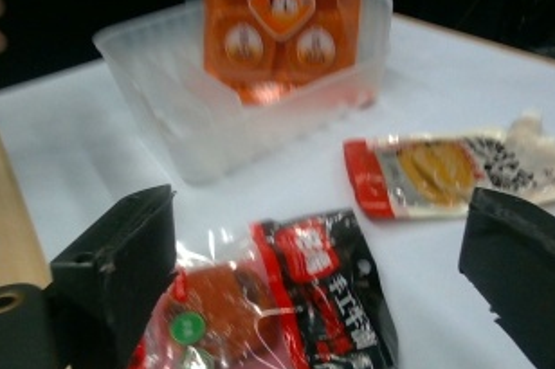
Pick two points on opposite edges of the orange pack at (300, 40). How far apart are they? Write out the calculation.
Physical span ≈ 14.5 cm
Opposite edges: (204, 40), (355, 40)
Span in pixels = 355 − 204 = 151 px
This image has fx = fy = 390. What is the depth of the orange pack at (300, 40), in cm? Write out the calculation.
Distance = focal length × physical span / span in pixels = 390 × 14.5 / 151 = 37.5 cm
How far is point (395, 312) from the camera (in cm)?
22.1
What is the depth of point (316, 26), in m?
0.361
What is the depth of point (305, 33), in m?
0.363
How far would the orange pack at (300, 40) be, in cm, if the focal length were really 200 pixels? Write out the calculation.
Distance = focal length × physical span / span in pixels = 200 × 14.5 / 151 = 19.2 cm
